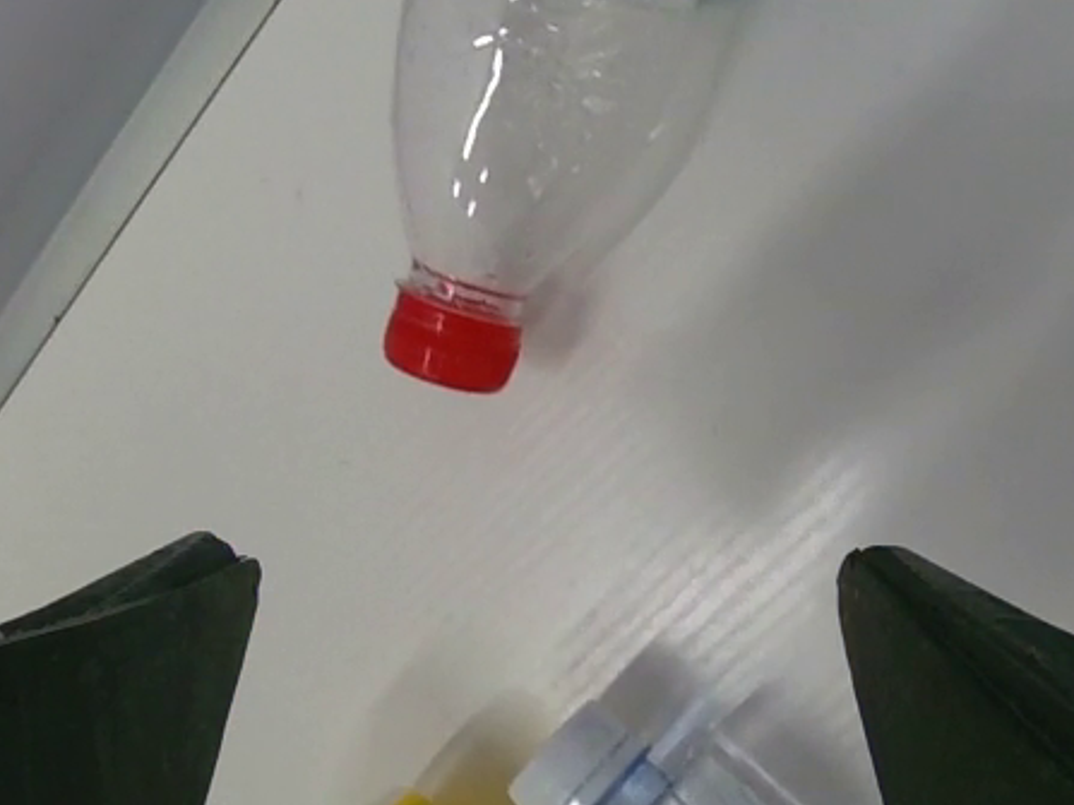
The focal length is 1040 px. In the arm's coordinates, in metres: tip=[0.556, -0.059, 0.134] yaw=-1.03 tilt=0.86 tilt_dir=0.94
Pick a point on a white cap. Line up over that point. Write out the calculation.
White cap: pixel (577, 767)
Where the gripper would land: (747, 470)
Error right in the picture ≈ -0.030 m
Error up in the picture ≈ -0.067 m
Picture right, in the arm's axes = (cos(yaw), sin(yaw)) = (cos(-1.03), sin(-1.03)) = (0.515, -0.857)
Picture up, in the arm's axes = (-sin(yaw), cos(yaw)) = (0.857, 0.515)
Move = error right × picture right + error up × picture up = -0.030 × (0.515, -0.857) + (-0.067) × (0.857, 0.515) = (-0.073, -0.009) m
Goal = tip + move = (0.556, -0.059) + (-0.073, -0.009) = (0.483, -0.068) m
Distance to move = √((-0.073)² + (-0.009)²) = 0.074 m
Lined up before moving (within 0.02 m)? 0.074 ≥ 0.02, so no
